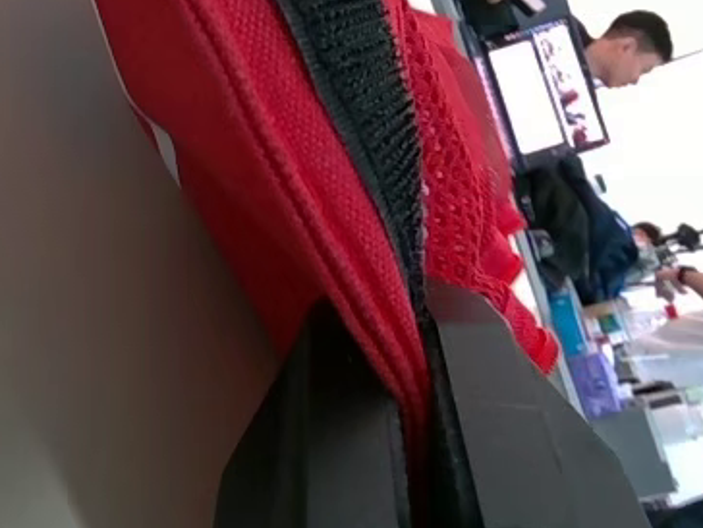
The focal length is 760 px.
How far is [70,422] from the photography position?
0.087 m

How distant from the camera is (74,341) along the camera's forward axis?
9.1 cm

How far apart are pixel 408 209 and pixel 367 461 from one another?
0.081ft

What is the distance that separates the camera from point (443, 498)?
0.064 meters

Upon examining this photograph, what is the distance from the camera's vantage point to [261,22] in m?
0.068

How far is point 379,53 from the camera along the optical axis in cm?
7.7

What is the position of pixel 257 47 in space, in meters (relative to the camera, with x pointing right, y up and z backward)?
(-0.008, 0.019, -0.067)

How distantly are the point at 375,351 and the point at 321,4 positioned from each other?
1.32 inches

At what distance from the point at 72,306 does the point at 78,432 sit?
0.050ft

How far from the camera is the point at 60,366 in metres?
0.089

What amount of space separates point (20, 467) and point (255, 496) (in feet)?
0.111

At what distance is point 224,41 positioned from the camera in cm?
6.5

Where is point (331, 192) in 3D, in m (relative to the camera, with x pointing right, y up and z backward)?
(-0.002, 0.006, -0.067)

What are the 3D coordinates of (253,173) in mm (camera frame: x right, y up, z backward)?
(-9, 8, -69)

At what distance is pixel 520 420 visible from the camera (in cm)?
6.5

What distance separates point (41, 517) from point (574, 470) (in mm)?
55

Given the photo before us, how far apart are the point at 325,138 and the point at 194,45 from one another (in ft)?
0.047

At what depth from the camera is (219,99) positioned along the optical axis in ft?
0.221
